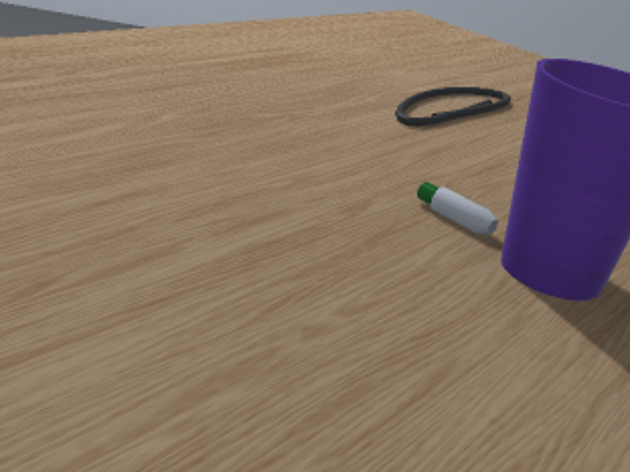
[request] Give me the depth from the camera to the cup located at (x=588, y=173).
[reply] ~423 millimetres.
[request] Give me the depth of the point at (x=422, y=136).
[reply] ~659 millimetres.
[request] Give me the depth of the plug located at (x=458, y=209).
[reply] ~514 millimetres.
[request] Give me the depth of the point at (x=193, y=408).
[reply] ~325 millimetres.
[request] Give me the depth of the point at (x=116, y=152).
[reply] ~518 millimetres.
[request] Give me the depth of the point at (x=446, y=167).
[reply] ~609 millimetres.
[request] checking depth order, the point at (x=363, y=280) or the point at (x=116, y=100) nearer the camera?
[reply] The point at (x=363, y=280).
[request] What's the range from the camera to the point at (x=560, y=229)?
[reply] ~442 millimetres.
